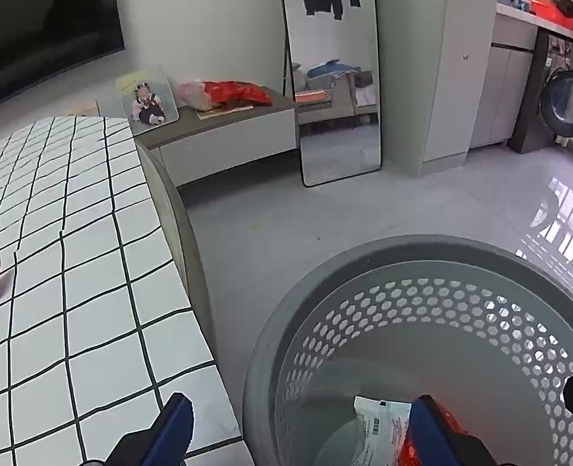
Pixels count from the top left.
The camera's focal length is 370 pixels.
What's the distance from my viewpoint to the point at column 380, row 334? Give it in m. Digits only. 0.309
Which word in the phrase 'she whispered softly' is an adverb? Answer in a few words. The word 'softly'
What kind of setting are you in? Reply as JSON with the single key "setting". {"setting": "indoor room"}
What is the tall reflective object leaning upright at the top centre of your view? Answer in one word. Mirror
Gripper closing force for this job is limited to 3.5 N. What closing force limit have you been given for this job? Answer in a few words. 3.5 N
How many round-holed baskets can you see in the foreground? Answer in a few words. Just one
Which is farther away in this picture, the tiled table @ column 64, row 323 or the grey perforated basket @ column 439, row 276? grey perforated basket
